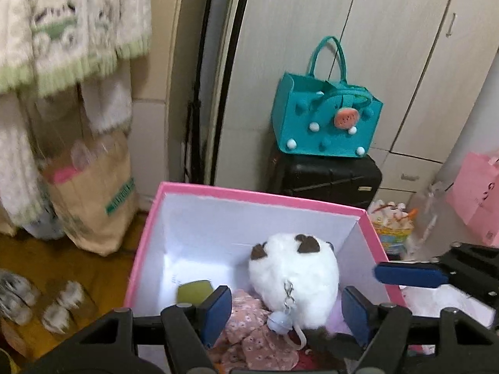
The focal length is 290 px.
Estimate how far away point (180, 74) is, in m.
0.894
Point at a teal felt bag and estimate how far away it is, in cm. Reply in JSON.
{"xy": [325, 110], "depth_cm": 73.6}
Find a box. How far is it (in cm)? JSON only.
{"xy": [242, 197], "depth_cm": 26.3}
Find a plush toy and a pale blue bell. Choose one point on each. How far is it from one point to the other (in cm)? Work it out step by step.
Plush toy: at (295, 282), depth ≈ 22.0 cm
Pale blue bell: at (275, 321), depth ≈ 20.7 cm
Difference across the image ≈ 3.2 cm
Depth difference = 22.0 - 20.7 = 1.3 cm
Straight-line distance = √(difference across the image² + depth difference²) = √(3.2² + 1.3²) = 3.5 cm
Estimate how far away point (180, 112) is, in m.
1.023
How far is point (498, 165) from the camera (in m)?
0.852
